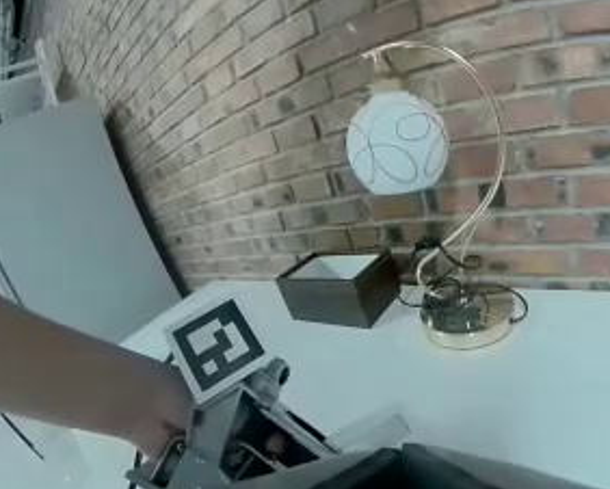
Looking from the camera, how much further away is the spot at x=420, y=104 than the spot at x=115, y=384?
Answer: 4.8 inches.
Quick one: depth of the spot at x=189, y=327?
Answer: 9.4 inches.
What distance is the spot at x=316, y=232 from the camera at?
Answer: 29.3 inches.
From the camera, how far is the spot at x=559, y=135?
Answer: 13.6 inches.
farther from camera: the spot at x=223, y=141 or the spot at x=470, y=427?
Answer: The spot at x=223, y=141.
